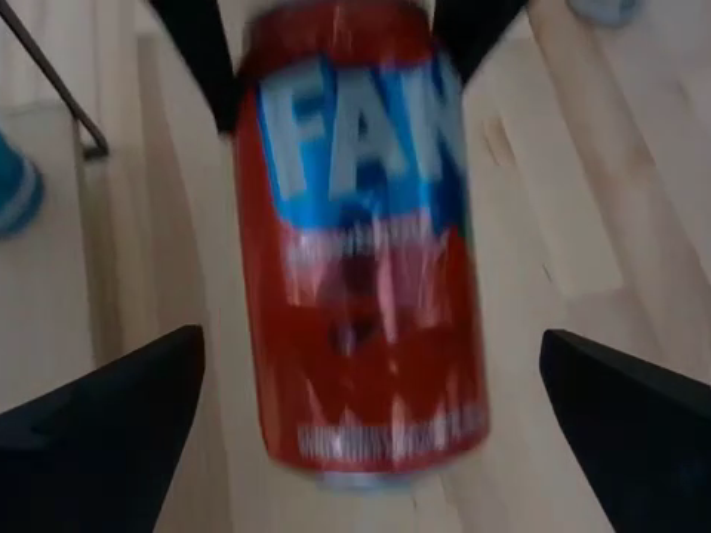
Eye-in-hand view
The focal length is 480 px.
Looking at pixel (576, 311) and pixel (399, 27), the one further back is pixel (576, 311).
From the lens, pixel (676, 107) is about 338 millimetres away.
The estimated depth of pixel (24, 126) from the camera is 247 millimetres.
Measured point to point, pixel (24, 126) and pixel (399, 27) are 229 millimetres apart.
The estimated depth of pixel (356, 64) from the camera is 110 millimetres.
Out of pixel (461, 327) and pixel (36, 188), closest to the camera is pixel (461, 327).
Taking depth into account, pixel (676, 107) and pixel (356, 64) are 326 millimetres apart.
